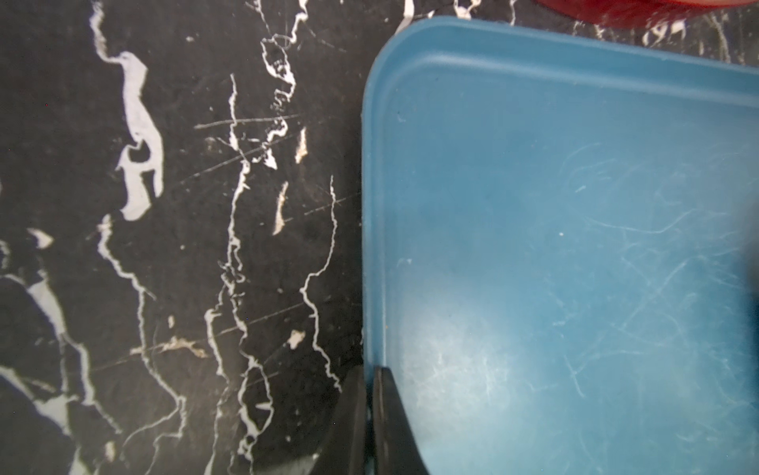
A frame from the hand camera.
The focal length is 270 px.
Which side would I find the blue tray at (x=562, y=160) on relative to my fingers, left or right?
right
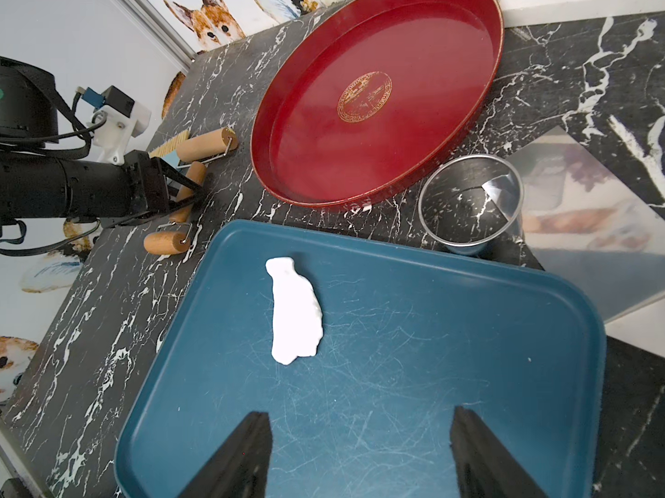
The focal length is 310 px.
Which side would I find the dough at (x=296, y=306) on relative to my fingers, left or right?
left
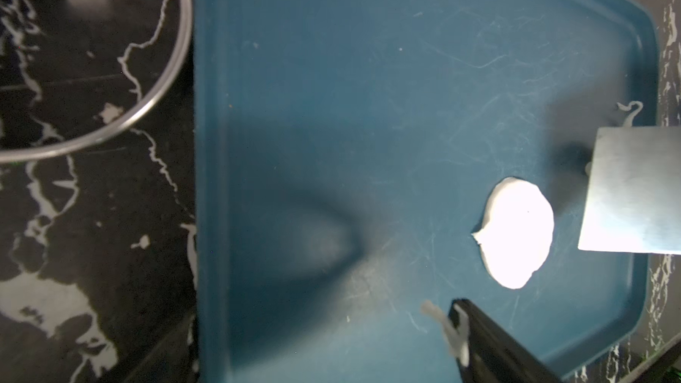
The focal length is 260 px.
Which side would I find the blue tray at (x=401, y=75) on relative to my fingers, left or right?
right
